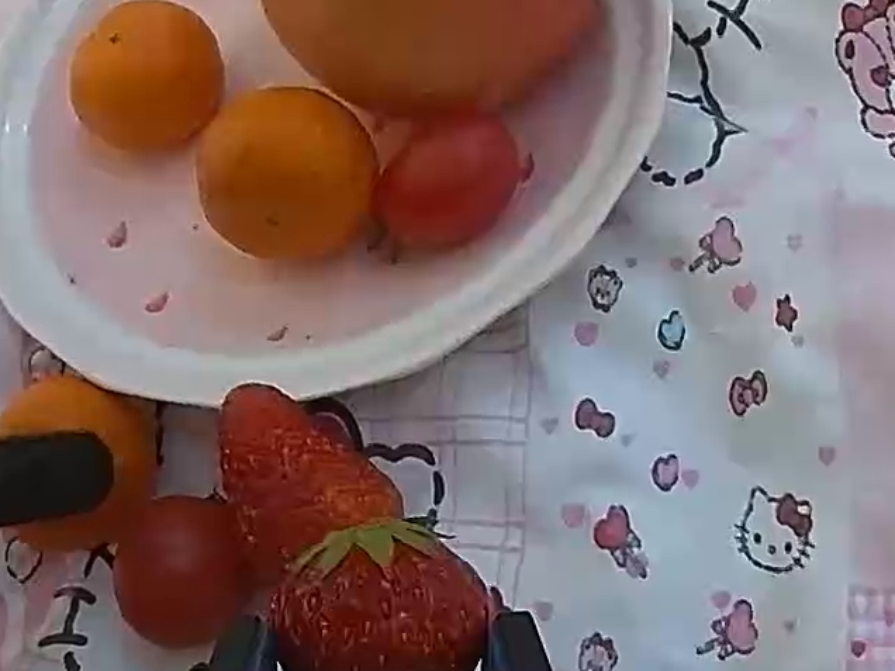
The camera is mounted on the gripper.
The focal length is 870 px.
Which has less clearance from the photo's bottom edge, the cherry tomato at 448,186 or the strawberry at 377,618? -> The strawberry
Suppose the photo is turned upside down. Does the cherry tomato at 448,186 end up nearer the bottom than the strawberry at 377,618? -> Yes
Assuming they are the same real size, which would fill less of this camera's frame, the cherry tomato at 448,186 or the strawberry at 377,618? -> The cherry tomato
